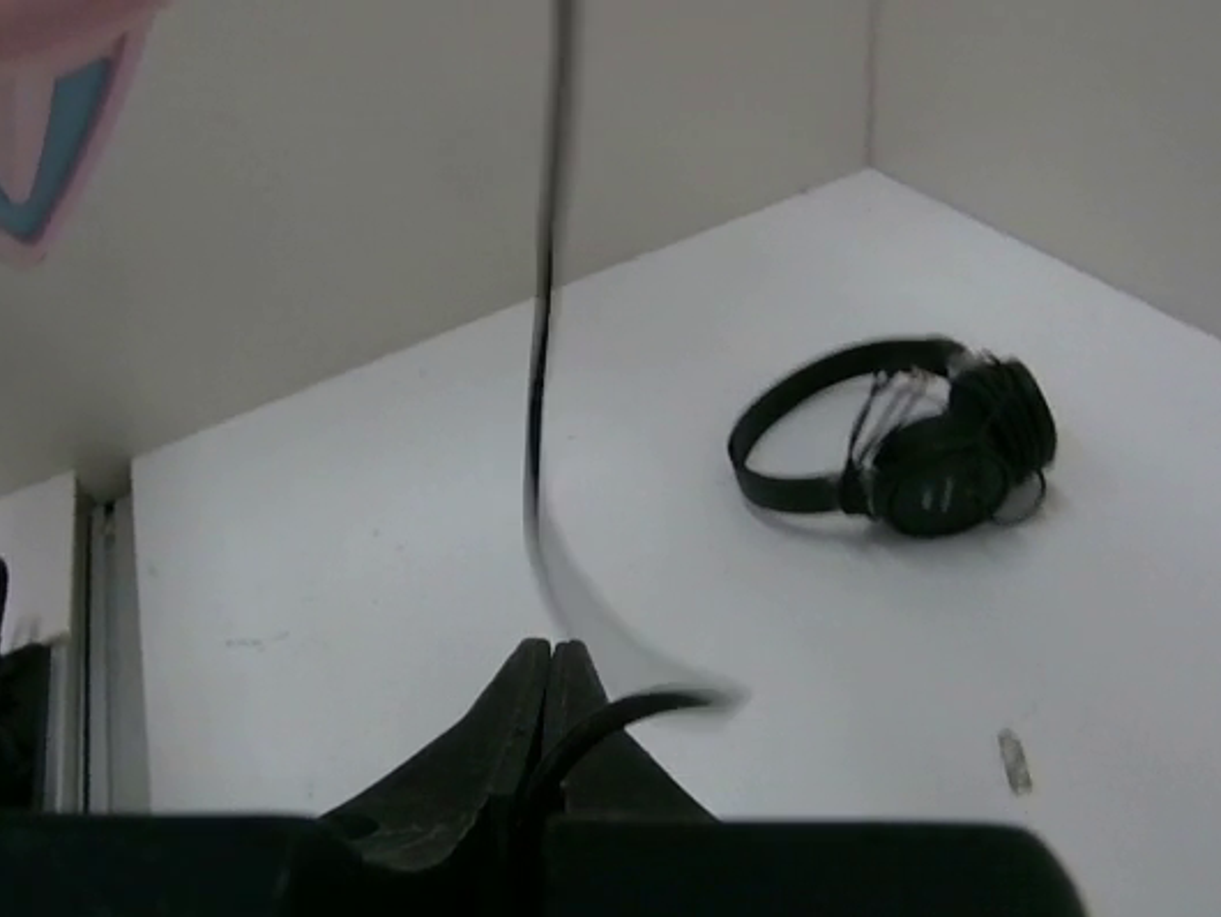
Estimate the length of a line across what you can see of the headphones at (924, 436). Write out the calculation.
Real size ≈ 18.3 cm
Endpoints: (731, 436), (1056, 436)
Size in pixels = 1056 − 731 = 325 px
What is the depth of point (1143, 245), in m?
0.59
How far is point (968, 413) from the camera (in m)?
0.47
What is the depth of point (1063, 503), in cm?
49.5
